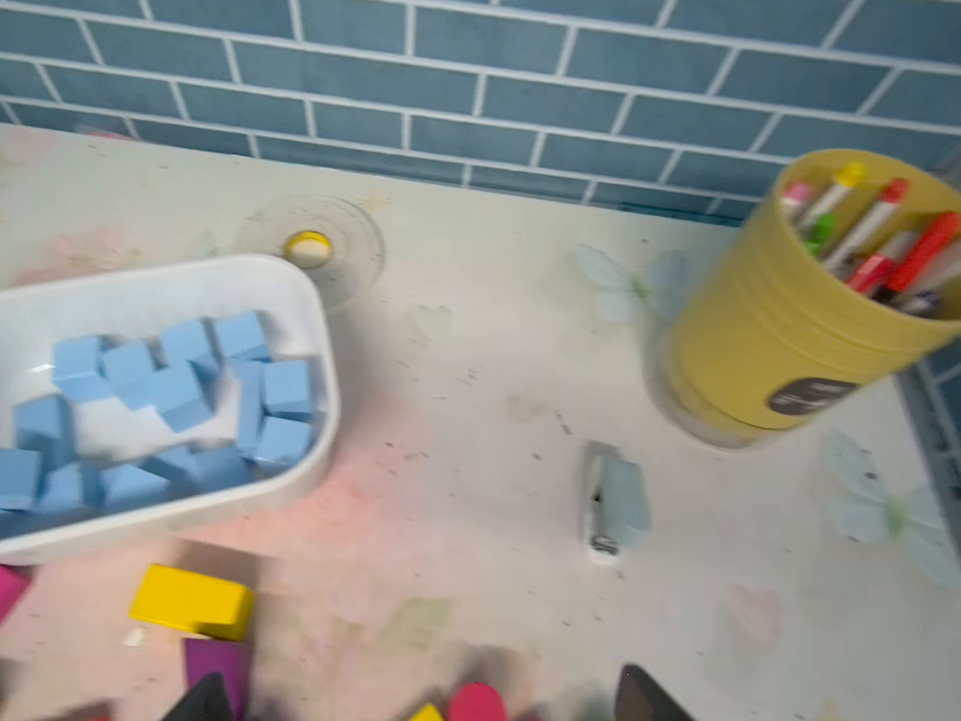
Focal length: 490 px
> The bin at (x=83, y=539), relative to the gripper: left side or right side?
left
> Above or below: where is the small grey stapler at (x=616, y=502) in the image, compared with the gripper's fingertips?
above
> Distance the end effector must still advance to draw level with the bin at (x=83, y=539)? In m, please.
approx. 0.149 m
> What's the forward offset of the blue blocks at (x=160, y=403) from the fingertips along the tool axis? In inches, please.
approx. 9.2 in
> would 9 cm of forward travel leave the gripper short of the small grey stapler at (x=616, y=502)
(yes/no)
yes
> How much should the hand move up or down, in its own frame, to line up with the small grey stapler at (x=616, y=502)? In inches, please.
3.7 in down
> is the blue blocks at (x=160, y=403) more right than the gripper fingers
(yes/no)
no
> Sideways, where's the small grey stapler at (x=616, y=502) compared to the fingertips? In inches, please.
4.9 in right
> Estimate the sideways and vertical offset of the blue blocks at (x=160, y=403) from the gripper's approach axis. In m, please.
0.173 m left and 0.057 m down
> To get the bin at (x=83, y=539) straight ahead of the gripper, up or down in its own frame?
down
